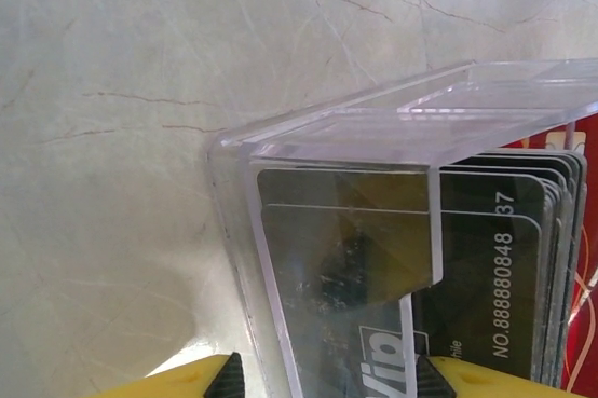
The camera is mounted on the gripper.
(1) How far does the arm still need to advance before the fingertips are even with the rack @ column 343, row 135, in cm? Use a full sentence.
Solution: Counting only the direction the gripper points, the rack @ column 343, row 135 is ahead of the jaw tips by 1.9 cm.
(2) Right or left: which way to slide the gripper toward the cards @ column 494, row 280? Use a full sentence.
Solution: Relative to the gripper, the cards @ column 494, row 280 is on the right.
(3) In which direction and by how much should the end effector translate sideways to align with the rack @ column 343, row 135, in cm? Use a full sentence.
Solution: Lining my fingers up with the rack @ column 343, row 135 takes a sideways move of 0.3 cm to the right.
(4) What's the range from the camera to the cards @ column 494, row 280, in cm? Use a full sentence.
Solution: The distance between the lens and the cards @ column 494, row 280 is 7.4 cm.
